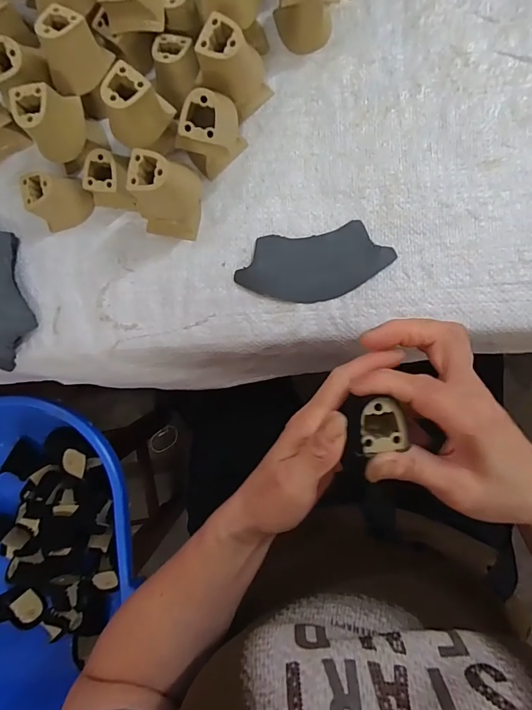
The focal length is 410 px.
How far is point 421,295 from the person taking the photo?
1.071 ft

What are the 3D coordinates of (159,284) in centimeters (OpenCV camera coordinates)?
(-9.0, -6.0, 34.6)

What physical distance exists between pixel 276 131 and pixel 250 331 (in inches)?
6.65

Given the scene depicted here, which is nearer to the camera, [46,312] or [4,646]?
[46,312]

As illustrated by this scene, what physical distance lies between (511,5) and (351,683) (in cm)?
48.9

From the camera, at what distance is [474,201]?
324mm

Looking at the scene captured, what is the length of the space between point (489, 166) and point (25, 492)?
2.239ft

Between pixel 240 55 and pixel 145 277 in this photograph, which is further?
pixel 145 277

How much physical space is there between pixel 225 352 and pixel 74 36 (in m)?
0.256

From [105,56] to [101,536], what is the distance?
1.807ft

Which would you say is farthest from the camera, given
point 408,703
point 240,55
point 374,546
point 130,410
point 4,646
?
point 130,410

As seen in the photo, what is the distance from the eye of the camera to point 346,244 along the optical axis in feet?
1.088

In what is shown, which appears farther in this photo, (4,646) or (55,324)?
(4,646)

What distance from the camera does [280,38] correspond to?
343 millimetres

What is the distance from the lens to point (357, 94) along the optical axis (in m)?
0.335

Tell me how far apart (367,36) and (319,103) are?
6.6cm

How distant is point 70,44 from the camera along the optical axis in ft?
0.966

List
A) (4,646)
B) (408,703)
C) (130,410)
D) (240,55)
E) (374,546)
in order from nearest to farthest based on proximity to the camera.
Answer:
(408,703) < (240,55) < (374,546) < (4,646) < (130,410)

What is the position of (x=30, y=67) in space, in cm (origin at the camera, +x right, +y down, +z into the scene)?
(-17.9, -21.9, 31.0)

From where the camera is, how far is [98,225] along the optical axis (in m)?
0.356

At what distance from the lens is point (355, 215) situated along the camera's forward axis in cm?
33.3

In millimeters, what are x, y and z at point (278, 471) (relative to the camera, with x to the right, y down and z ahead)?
(7, 67, 235)

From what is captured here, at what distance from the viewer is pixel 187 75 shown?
321 millimetres
